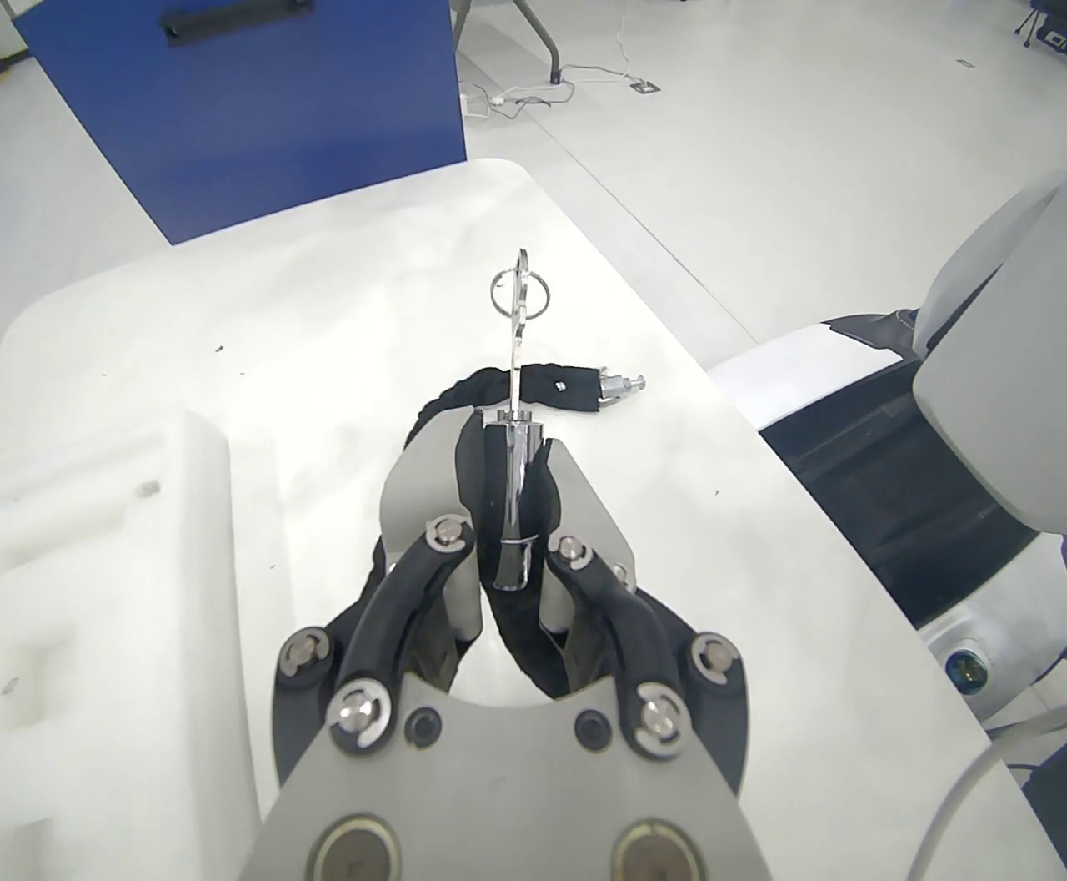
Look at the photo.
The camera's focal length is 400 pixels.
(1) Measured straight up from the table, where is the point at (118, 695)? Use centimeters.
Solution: It's 3.3cm up.
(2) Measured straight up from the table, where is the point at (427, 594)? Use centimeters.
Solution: Its height is 16.3cm.
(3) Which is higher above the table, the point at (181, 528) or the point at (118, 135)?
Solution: It's the point at (118, 135).
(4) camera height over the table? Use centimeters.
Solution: The camera is at 24.3cm.
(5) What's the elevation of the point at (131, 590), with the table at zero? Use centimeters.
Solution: Its height is 3.2cm.
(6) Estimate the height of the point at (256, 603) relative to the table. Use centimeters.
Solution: Its height is 0.0cm.
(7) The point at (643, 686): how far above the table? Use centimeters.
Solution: Its height is 17.2cm.
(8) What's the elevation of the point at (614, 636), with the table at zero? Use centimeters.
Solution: It's 16.6cm up.
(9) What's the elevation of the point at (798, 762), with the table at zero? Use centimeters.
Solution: It's 0.0cm up.
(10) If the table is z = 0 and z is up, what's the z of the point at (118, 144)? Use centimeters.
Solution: It's 8.6cm up.
